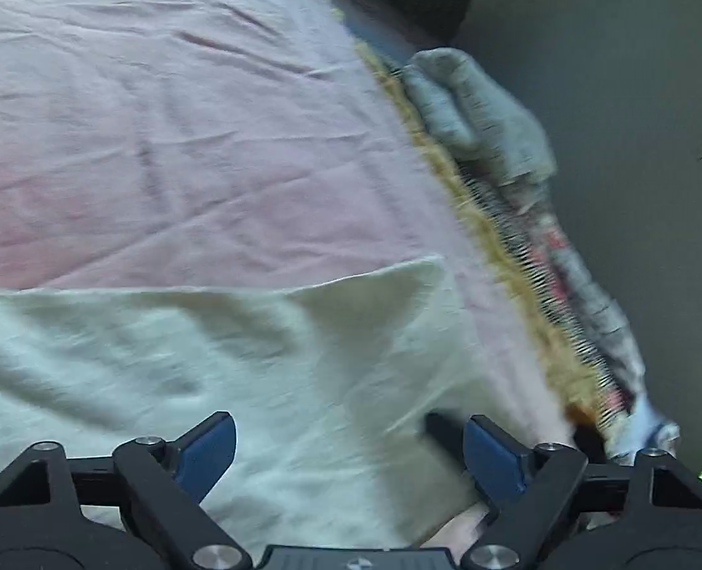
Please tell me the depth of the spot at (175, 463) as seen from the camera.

9.9 cm

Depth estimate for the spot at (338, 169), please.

42.2 cm

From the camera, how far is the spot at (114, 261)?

20.3 cm

